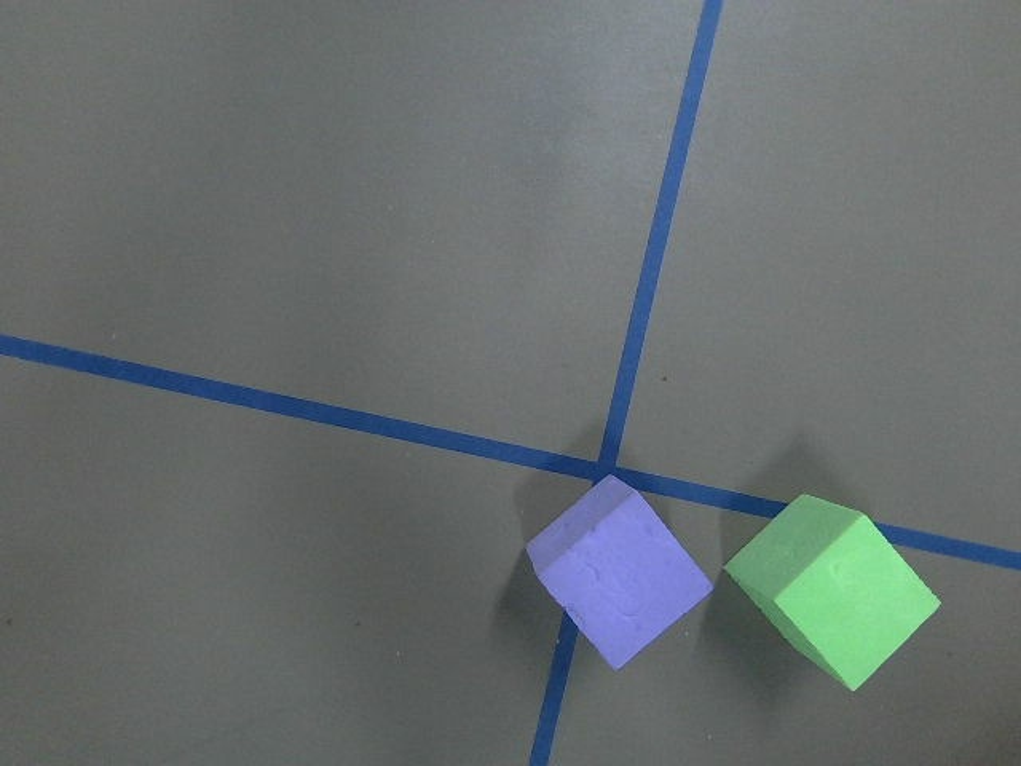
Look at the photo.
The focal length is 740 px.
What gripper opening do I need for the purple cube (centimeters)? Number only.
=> 5.9
